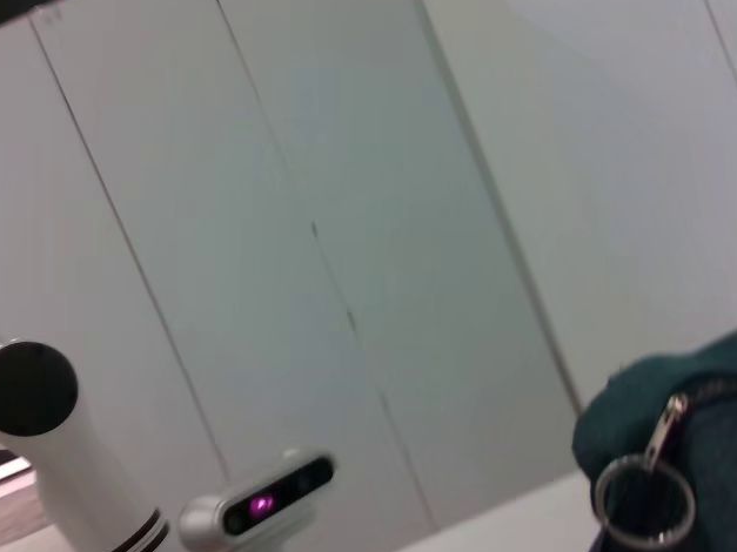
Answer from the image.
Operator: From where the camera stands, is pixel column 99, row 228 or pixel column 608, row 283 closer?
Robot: pixel column 608, row 283
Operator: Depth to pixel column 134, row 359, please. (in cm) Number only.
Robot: 156
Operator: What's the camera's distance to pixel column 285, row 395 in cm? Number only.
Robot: 157
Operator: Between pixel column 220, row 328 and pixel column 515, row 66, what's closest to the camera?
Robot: pixel column 515, row 66
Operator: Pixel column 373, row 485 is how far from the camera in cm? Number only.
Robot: 157
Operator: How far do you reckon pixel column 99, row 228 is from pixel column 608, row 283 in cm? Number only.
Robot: 105
